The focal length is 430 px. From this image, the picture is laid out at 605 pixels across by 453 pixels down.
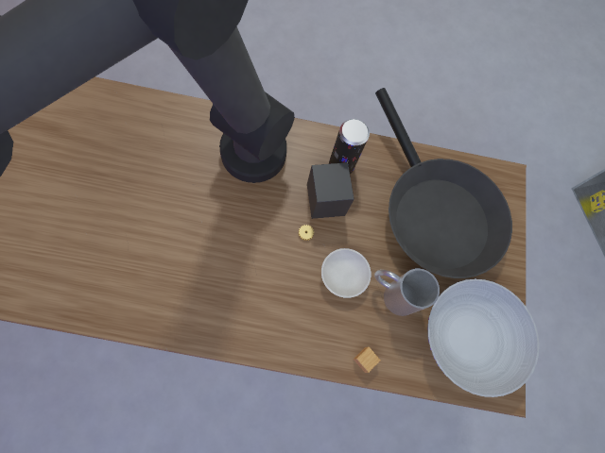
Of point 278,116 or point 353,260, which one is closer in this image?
point 278,116

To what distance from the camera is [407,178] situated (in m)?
0.845

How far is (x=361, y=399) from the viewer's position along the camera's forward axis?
1.599 meters

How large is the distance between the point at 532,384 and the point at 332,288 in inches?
52.26

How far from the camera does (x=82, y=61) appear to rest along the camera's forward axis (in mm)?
373

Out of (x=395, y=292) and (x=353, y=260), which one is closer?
(x=395, y=292)

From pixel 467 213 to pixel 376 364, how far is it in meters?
0.351

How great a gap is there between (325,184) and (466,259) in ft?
1.034

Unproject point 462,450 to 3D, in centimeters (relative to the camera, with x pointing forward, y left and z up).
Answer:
(157.5, -58.5, -82.0)

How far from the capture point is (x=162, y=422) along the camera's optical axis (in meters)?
1.515

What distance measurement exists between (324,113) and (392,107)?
1163 mm

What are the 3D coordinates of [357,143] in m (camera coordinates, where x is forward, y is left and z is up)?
(0.743, -0.095, 0.143)

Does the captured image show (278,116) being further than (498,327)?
No

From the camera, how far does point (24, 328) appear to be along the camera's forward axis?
1570mm

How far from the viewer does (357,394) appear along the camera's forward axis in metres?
1.604

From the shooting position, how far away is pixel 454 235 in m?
0.844

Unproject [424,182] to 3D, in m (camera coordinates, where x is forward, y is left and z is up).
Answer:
(0.875, -0.249, 0.089)

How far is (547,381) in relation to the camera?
168.2 cm

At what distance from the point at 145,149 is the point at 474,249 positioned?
67.2 centimetres

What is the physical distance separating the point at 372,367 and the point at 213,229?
377 mm

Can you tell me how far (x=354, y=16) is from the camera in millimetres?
2173
